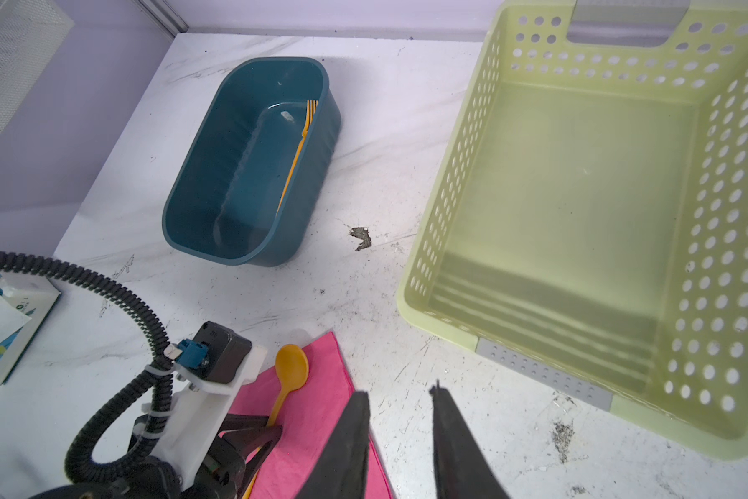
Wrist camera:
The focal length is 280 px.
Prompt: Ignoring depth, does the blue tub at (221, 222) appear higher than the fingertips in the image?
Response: Yes

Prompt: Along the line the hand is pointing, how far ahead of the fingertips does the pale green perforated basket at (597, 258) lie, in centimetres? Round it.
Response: Around 16 centimetres

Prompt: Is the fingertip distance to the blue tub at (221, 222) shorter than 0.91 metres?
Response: Yes

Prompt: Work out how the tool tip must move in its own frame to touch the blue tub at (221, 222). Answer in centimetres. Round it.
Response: 23 centimetres to the left, 6 centimetres down and 29 centimetres forward

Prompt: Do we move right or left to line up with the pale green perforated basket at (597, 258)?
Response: Right

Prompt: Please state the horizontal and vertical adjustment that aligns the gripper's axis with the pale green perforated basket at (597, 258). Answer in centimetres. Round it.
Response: 19 centimetres to the right and 4 centimetres down

